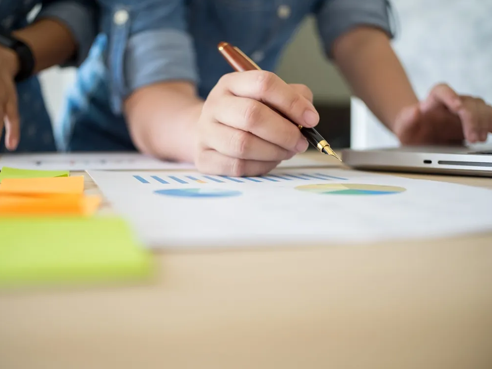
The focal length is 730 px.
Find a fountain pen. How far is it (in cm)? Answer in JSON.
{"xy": [250, 65], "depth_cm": 59.2}
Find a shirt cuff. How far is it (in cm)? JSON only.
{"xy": [352, 15], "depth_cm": 93.1}
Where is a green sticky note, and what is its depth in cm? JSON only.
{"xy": [57, 252], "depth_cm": 32.0}
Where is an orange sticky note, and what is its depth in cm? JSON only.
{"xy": [30, 206], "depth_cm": 38.0}
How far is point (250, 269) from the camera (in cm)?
32.7
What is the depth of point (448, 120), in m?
0.752
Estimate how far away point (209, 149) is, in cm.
57.1
